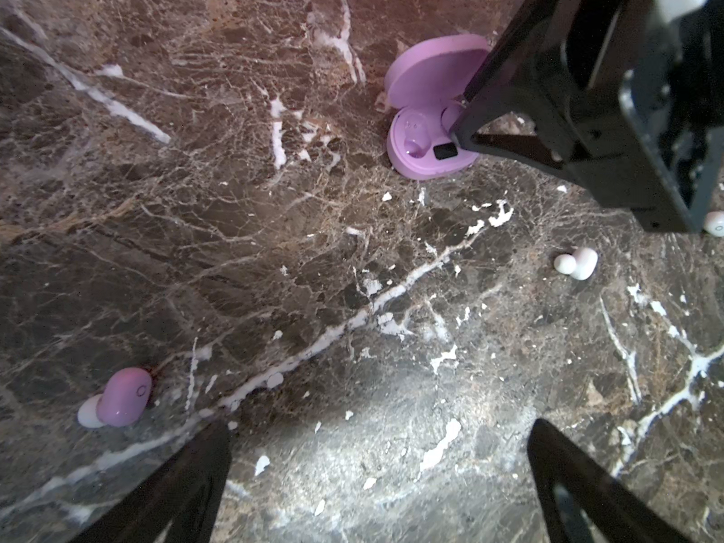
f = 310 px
1. Which half of the photo could be discarded by mistake without losing the lilac earbud seen at (114, 408), left or right?
Right
2. Would the NumPy slice img[:, img.shape[1] // 2:] include the lilac earbud seen at (114, 408)?
No
